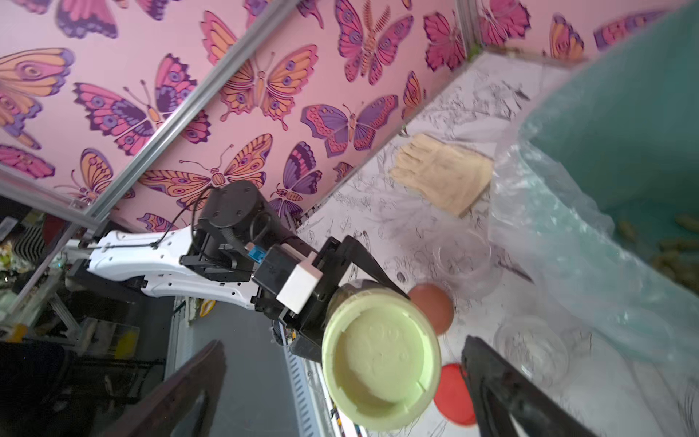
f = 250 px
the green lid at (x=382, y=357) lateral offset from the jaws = Right 1 in.
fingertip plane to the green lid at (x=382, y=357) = 2 in.
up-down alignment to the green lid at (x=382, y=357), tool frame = Down 3 in.
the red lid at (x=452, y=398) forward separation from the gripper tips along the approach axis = 5 in.
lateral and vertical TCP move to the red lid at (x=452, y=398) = Right 6 in; down 11 in.
